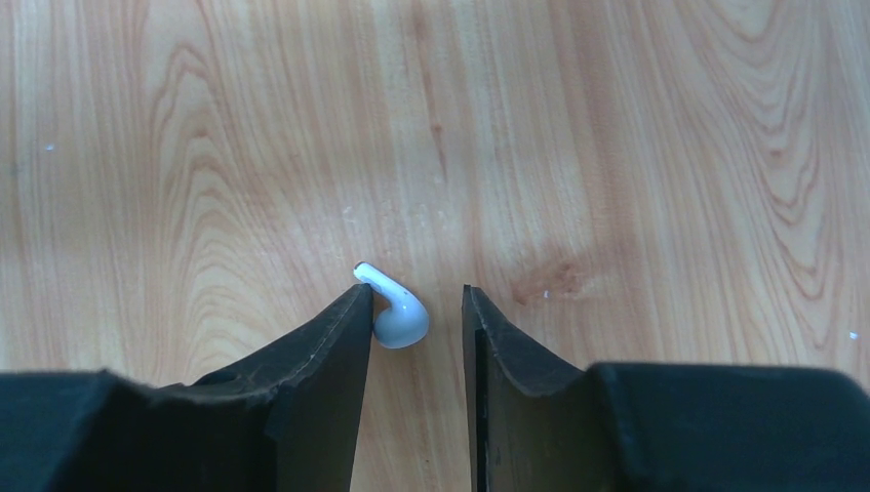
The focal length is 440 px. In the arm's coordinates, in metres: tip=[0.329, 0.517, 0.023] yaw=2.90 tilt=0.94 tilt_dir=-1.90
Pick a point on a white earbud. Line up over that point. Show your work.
White earbud: pixel (403, 322)
Spot straight below the gripper: (412, 296)
Error right in the picture ~ -0.004 m
Error up in the picture ~ -0.009 m
Picture right, in the arm's axes = (cos(yaw), sin(yaw)) = (cos(2.90), sin(2.90)) = (-0.971, 0.239)
Picture up, in the arm's axes = (-sin(yaw), cos(yaw)) = (-0.239, -0.971)
Move = error right * picture right + error up * picture up = -0.004 * (-0.971, 0.239) + (-0.009) * (-0.239, -0.971) = (0.006, 0.008) m
Target = tip + move = (0.329, 0.517) + (0.006, 0.008) = (0.335, 0.525) m
Distance to move = sqrt(0.006**2 + 0.008**2) = 0.010 m
Lined up already (within 0.02 m)? 0.010 < 0.02, so yes
